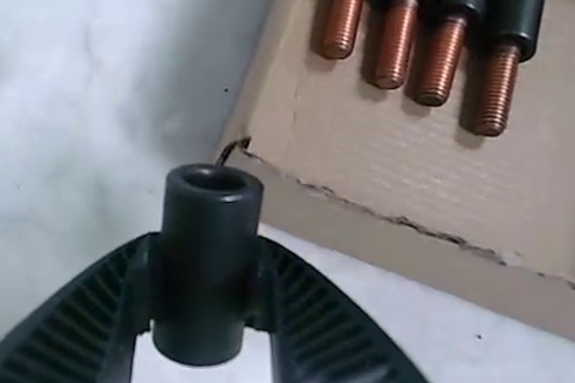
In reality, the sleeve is 22 millimetres wide.
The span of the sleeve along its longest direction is 42 millimetres.
